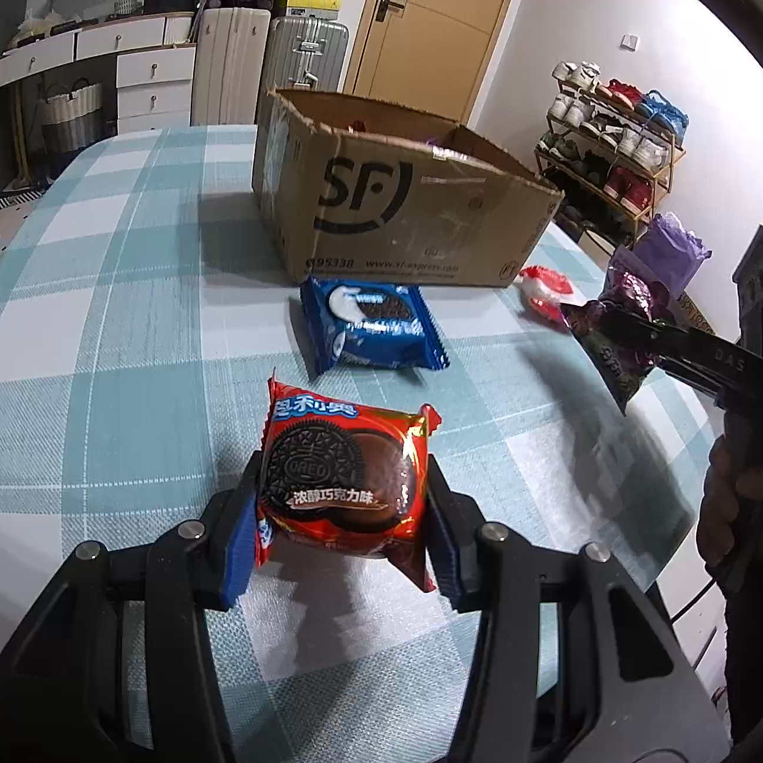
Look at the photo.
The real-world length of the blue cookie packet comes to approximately 7.2 cm.
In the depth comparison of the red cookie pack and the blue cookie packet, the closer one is the red cookie pack.
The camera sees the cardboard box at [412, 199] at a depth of 19.8 cm.
